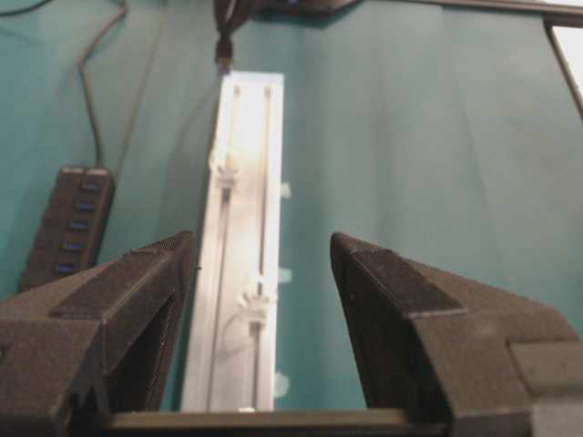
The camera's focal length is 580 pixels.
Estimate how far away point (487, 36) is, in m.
0.703
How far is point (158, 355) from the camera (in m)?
0.131
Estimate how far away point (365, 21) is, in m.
0.703
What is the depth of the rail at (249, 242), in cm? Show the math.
Actual size ≈ 6.2 cm
Endpoints: (201, 241), (279, 244)
Apparent size = √((279 − 201)² + (244 − 241)²) = 78 px
Depth = focal length × actual size / apparent size = 580 × 6.2 / 78 = 46.1 cm
